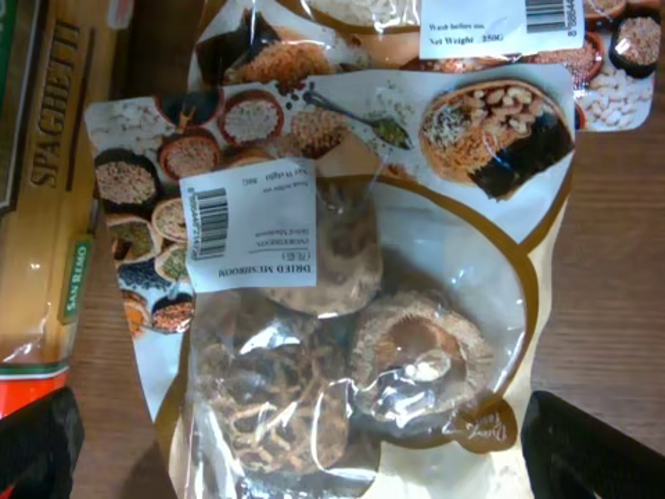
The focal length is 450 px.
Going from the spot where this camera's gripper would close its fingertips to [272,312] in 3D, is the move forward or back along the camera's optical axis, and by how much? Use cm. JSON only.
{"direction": "forward", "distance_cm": 4.8}

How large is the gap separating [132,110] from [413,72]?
9.3 centimetres

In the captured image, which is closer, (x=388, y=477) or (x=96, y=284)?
(x=388, y=477)

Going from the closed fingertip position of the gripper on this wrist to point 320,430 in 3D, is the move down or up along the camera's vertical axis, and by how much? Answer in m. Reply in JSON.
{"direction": "down", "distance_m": 0.023}

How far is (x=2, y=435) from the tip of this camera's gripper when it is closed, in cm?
5.4

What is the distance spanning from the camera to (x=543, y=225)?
0.14 m

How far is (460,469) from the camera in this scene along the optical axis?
15.3 cm

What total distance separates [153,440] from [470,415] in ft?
0.40

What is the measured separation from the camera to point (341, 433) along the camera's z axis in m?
0.14

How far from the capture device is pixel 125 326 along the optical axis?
0.17m

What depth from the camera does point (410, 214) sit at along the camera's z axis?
0.14 metres

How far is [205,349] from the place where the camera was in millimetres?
145

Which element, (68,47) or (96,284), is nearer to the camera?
(68,47)

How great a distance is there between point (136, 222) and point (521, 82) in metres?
0.13

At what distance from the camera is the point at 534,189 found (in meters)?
0.14

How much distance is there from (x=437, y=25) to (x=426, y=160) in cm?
4.2

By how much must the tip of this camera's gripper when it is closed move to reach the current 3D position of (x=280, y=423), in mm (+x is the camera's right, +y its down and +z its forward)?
(-10, 20, 46)

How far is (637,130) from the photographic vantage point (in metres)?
0.17

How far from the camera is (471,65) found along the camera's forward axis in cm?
14.4

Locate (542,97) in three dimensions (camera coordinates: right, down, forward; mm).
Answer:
(66, -48, 145)

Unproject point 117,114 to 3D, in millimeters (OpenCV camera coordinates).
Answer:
(-71, -45, 144)

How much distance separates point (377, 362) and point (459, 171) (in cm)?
6.6

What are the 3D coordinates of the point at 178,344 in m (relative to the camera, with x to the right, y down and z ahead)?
(-0.053, 0.032, 0.150)

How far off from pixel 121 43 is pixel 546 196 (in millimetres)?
147
